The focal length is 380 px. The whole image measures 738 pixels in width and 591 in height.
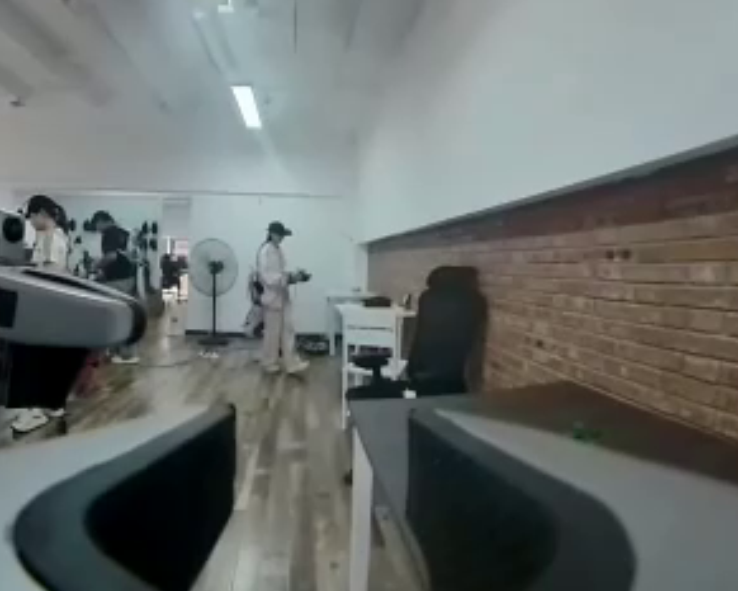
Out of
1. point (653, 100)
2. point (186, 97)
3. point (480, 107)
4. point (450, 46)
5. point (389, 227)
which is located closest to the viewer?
point (653, 100)

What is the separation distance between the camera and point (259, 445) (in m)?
2.366

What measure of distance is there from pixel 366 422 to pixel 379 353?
1.526 meters

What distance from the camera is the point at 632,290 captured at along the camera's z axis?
107.6 centimetres

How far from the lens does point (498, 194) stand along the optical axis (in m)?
1.599

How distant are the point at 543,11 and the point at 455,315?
1529 mm

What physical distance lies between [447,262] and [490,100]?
46.55 inches

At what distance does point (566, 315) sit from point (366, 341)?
143.2cm

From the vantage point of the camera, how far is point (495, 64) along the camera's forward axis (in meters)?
1.489

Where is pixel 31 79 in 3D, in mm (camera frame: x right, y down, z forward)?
(-4868, -2962, 3671)

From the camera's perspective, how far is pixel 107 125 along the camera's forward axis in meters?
4.387

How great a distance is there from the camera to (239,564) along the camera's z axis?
4.356 feet

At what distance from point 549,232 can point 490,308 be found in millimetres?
603

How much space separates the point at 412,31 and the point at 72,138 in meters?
5.062

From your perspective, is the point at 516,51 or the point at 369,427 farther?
the point at 516,51

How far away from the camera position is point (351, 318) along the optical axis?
8.607ft

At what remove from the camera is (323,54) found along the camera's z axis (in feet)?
10.549

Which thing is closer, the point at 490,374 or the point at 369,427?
the point at 369,427

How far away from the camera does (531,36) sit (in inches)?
47.32

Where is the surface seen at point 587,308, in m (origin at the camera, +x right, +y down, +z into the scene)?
(0.765, 0.063, 1.289)

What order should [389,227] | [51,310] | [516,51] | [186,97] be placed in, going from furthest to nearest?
[186,97]
[389,227]
[516,51]
[51,310]

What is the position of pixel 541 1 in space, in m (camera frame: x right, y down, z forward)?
(0.670, -1.032, 1.097)

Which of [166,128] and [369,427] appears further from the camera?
[166,128]
